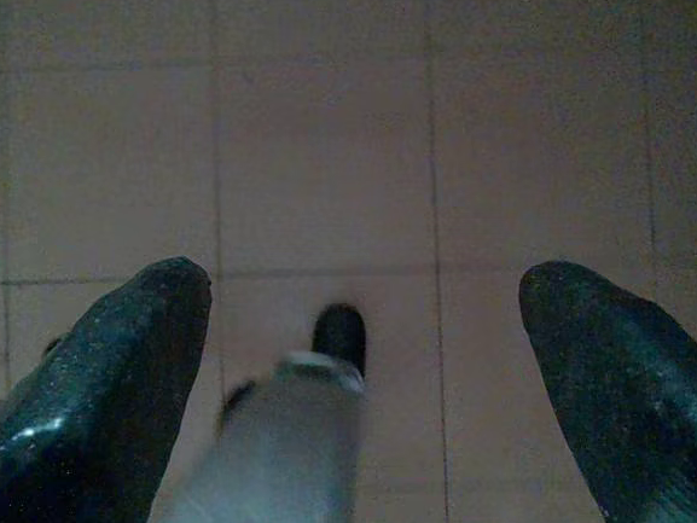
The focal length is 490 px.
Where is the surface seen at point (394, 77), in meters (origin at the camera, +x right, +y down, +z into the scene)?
(0.063, -0.254, 0.668)

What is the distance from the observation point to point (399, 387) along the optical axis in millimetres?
660

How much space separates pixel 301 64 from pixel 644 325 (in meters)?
0.68

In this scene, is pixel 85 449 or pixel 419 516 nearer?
pixel 85 449

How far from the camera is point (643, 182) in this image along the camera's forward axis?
658 millimetres

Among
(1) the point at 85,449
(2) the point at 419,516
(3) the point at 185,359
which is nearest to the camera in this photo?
(1) the point at 85,449

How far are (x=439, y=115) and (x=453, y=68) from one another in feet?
0.23

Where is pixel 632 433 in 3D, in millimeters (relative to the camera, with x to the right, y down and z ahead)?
(38, 23, 65)

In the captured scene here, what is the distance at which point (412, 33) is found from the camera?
0.67 meters

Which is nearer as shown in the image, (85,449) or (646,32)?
(85,449)

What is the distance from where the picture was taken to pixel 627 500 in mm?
67

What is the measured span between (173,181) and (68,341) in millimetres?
651

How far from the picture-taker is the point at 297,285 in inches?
26.20

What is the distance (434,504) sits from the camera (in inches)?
25.93

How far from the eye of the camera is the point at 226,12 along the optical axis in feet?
2.22

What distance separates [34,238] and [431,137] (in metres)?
0.57

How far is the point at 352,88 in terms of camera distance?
2.196 feet

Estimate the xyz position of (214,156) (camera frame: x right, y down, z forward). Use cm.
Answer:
(-18.6, -14.6, 67.1)

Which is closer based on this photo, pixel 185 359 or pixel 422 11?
pixel 185 359

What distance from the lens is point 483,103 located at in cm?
66.4

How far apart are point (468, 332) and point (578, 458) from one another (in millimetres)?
597

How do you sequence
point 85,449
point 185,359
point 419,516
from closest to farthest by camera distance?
point 85,449 → point 185,359 → point 419,516

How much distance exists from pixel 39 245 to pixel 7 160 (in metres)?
0.13
